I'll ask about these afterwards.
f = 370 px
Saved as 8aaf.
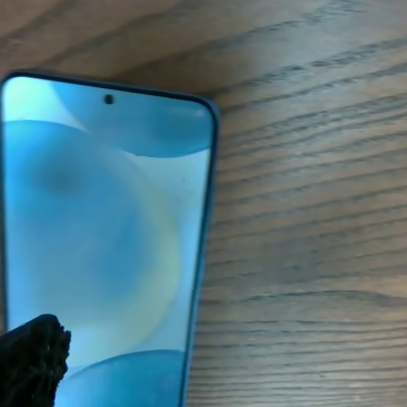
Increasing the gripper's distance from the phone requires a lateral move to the right.
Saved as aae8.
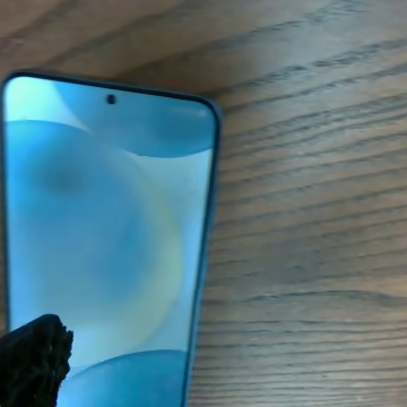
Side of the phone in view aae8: left.
